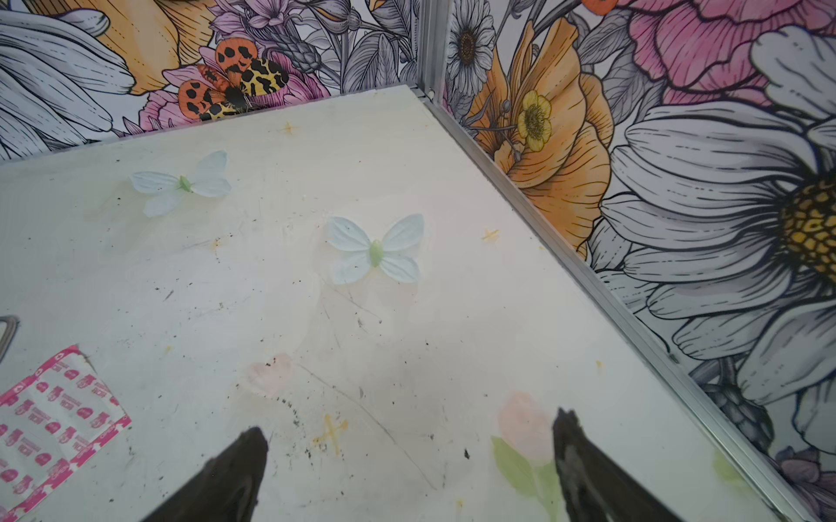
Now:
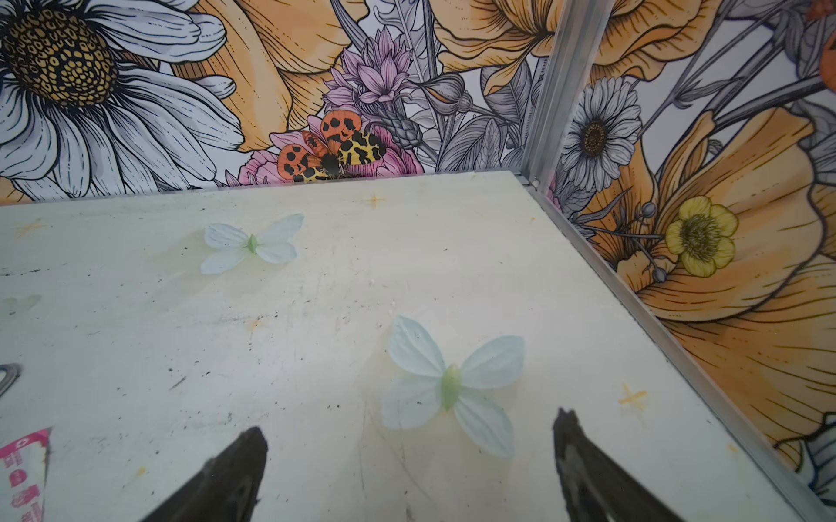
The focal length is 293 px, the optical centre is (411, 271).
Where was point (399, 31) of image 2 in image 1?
out of view
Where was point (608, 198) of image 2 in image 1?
[482, 100]
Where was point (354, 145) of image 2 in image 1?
[255, 74]
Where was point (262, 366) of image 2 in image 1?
[233, 270]
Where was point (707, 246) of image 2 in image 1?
[538, 128]
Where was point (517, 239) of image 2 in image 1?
[415, 144]
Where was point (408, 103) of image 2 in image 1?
[299, 25]
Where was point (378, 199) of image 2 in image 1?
[293, 126]
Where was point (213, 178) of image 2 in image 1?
[111, 127]
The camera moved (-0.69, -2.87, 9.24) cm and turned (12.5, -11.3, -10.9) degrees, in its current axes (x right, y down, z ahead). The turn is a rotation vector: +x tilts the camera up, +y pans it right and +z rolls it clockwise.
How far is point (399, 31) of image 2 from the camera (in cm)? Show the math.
Same point in image 1: out of view, so can't triangulate
Estimated depth ~ 33.4 cm
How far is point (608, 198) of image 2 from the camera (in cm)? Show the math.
Same point in image 1: (482, 100)
Lens distortion: small, but non-square pixels can throw off triangulation
Estimated depth ~ 34.3 cm
